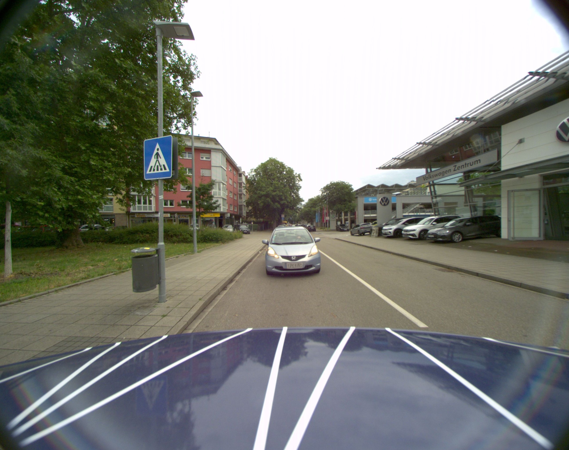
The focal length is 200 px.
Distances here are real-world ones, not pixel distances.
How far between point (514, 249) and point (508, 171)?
429 cm

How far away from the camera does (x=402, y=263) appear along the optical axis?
27.9 feet

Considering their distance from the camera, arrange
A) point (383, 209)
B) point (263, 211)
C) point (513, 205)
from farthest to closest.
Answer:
point (263, 211)
point (383, 209)
point (513, 205)

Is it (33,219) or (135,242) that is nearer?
(33,219)

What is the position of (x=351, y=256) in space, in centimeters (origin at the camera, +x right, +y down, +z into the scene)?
(339, 151, 1028)

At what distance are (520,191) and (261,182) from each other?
118 feet

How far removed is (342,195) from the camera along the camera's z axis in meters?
41.9

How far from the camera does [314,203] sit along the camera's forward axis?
242 ft

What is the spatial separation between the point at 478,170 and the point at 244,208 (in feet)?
145

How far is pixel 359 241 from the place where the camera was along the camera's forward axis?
57.5 ft

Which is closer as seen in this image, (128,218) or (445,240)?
(445,240)

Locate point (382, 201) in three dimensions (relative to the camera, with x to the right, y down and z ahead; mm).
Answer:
(11182, -2980, 23134)

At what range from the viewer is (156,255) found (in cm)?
1026

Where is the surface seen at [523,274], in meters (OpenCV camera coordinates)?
(7.08, 1.39, 5.93)

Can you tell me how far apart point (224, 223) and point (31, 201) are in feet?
113

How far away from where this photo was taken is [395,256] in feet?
32.6

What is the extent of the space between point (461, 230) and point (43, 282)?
17.9m

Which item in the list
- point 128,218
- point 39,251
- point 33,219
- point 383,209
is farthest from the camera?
point 128,218

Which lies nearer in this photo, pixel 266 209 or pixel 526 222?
pixel 526 222

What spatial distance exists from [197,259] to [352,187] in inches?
1600

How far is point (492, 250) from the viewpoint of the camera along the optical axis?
31.3 ft

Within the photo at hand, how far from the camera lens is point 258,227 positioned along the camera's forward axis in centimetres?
4308

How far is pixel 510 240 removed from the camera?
9.85 metres
